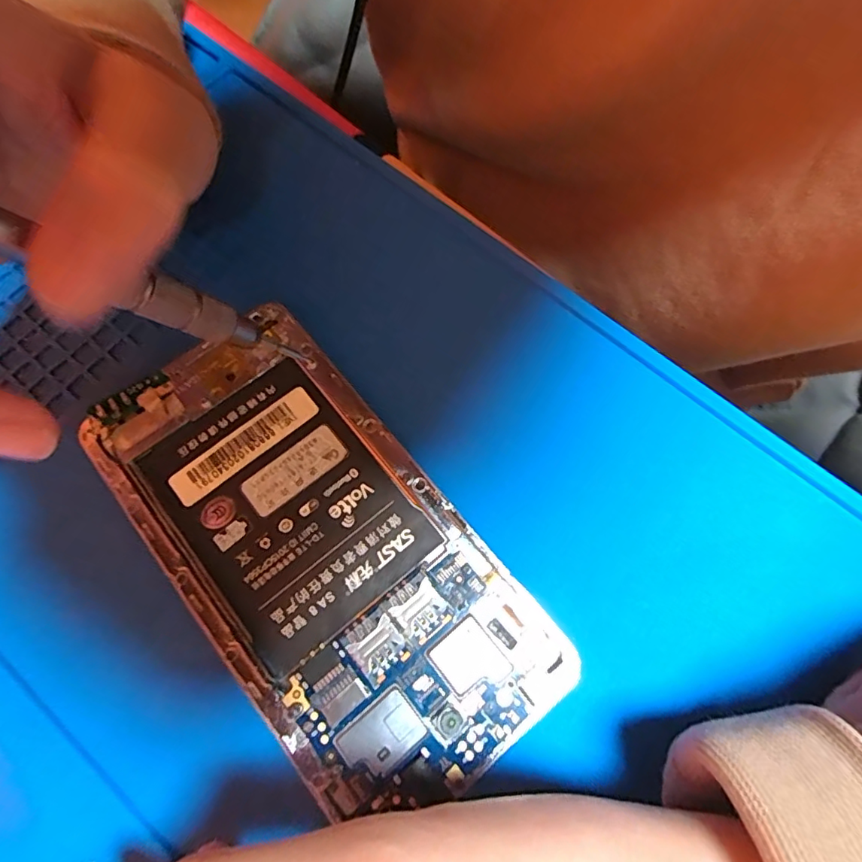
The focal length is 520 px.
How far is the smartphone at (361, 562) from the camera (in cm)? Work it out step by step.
Opposite edges: (191, 349), (479, 778)
Physical span across the line of sight ≈ 14.1 cm
Span in pixels = √((479 − 191)² + (778 − 349)²) = 517 px
Distance from the camera = focal length × physical span / span in pixels = 520 × 14.1 / 517 = 14.2 cm
